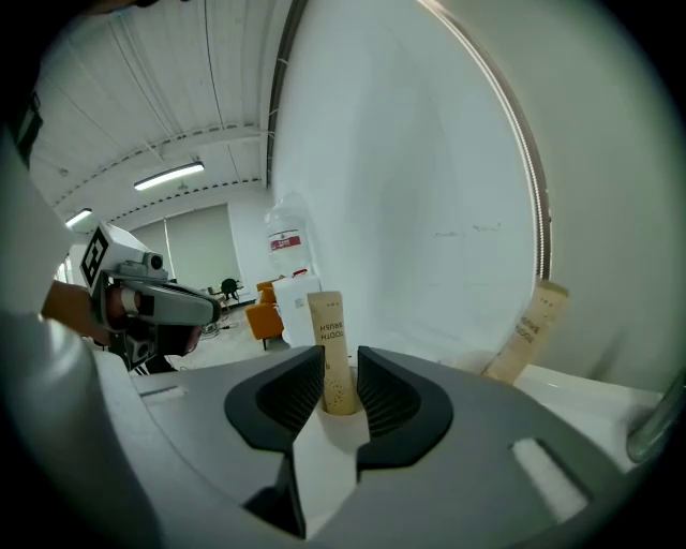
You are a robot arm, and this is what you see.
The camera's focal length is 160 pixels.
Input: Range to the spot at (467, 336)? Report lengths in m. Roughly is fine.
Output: around 0.24 metres
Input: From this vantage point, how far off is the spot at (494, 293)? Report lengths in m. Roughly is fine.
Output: around 0.19 metres
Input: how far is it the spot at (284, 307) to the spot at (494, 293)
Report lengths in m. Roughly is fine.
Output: around 1.00 metres
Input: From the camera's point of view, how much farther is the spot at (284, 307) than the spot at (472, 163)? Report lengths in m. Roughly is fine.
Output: around 0.79 metres
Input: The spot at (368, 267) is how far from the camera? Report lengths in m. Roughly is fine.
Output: around 0.50 metres
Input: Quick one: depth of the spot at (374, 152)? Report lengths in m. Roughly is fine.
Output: around 0.35 metres
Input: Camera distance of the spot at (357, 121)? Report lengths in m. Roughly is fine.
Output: around 0.37 metres
